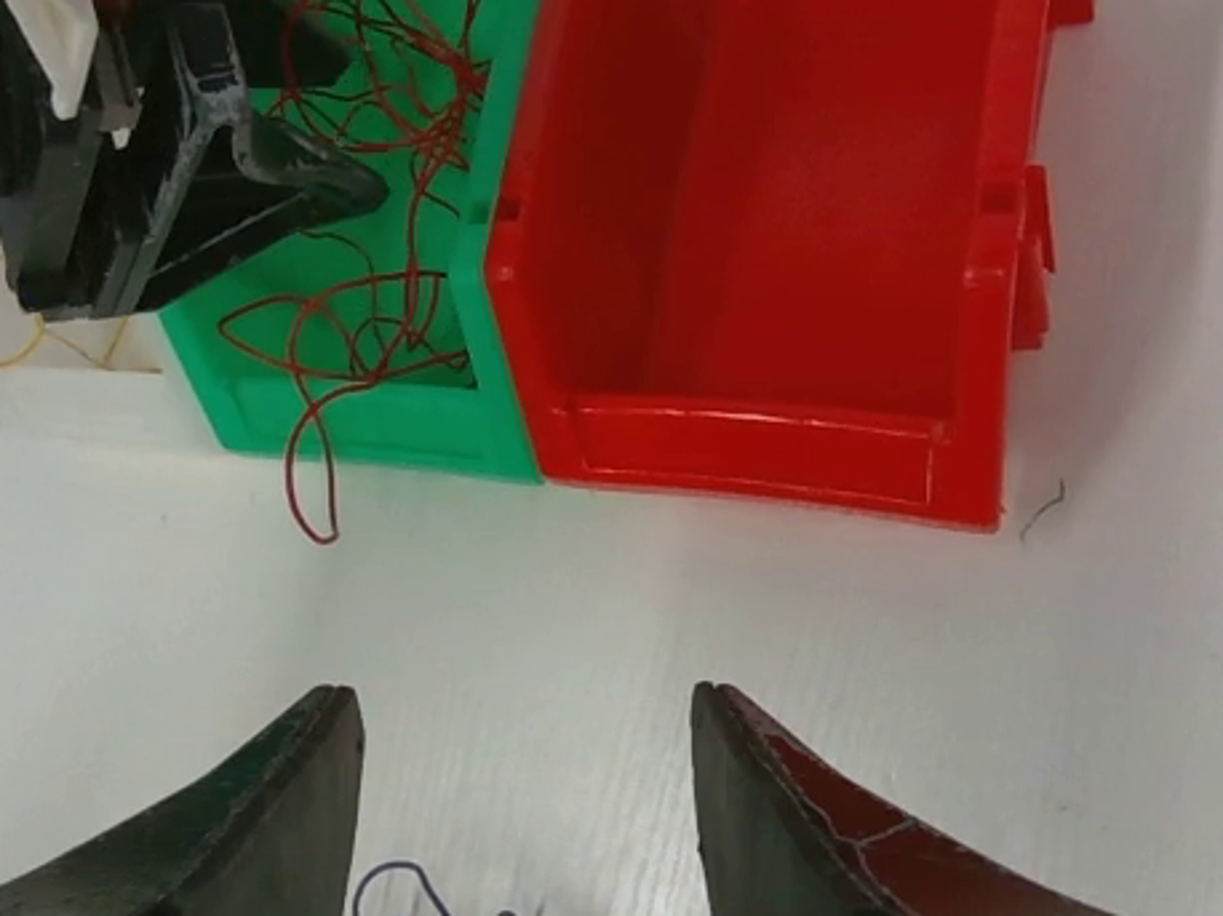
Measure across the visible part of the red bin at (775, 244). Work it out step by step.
True size ≈ 12.4 cm
Edge pixels: (507, 167), (1051, 232)
Size in pixels = √((1051 − 507)² + (232 − 167)²) = 548 px
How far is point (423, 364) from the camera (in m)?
0.353
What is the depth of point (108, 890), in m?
0.082
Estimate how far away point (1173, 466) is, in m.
0.271
